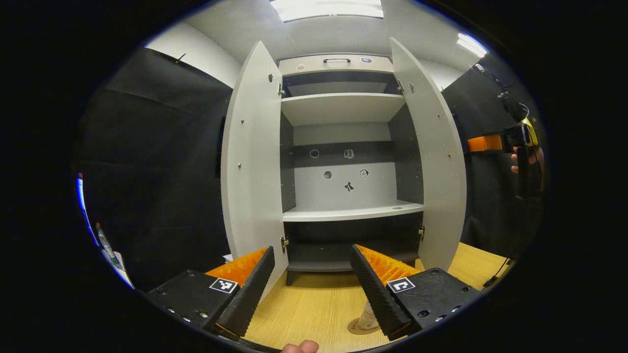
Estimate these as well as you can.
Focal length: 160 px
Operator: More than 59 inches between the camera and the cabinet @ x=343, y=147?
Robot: no
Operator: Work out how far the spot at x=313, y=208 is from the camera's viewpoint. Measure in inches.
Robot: Looking through the camera, the spot at x=313, y=208 is about 27.2 inches away.
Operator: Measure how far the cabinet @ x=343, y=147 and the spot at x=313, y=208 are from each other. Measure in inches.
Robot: The 3D distance between the cabinet @ x=343, y=147 and the spot at x=313, y=208 comes to 13.4 inches.
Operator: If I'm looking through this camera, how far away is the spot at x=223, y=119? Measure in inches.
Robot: The distance between the camera and the spot at x=223, y=119 comes out to 36.6 inches.
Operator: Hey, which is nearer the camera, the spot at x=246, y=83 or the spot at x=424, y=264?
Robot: Between the spot at x=246, y=83 and the spot at x=424, y=264, the one more in the foreground is the spot at x=246, y=83.
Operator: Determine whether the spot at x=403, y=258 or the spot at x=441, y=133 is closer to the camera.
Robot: In the comparison between the spot at x=403, y=258 and the spot at x=441, y=133, the closer to the camera is the spot at x=441, y=133.
